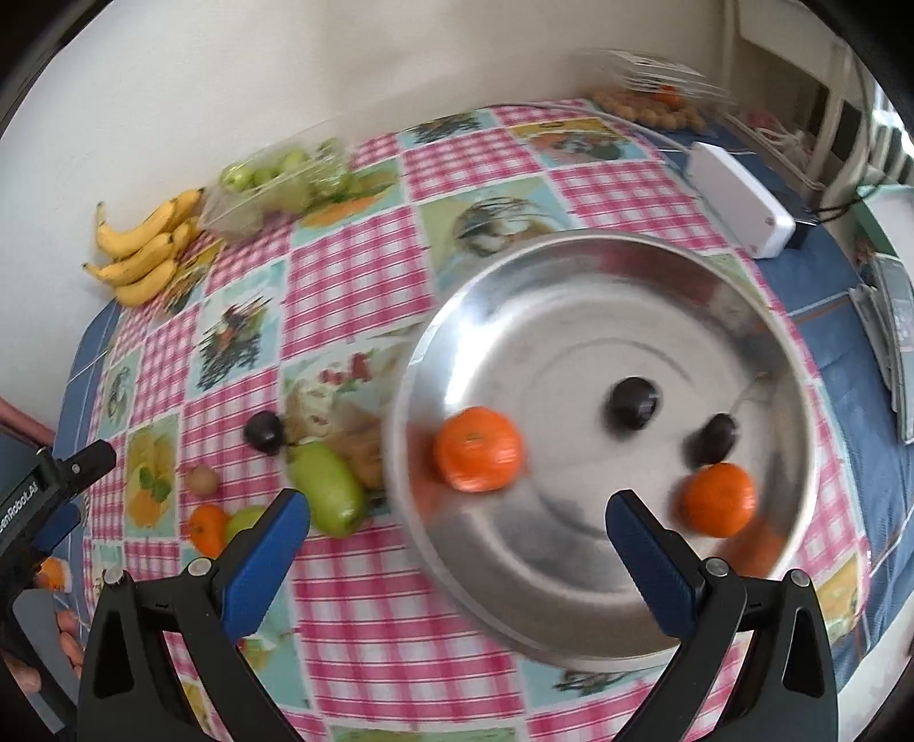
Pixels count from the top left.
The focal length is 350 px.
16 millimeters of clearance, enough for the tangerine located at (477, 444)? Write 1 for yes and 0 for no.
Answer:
0
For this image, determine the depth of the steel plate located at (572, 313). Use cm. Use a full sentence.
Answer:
In this image, the depth of the steel plate located at (572, 313) is roughly 20.4 centimeters.
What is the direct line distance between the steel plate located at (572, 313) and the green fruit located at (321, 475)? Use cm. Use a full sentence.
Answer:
distance from the steel plate located at (572, 313) to the green fruit located at (321, 475) is roughly 17.2 centimeters
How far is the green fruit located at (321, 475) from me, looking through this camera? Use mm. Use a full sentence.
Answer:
The range from the camera to the green fruit located at (321, 475) is 165 millimeters.
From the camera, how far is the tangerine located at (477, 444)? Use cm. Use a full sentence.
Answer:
The distance from the camera to the tangerine located at (477, 444) is 15.3 centimeters.
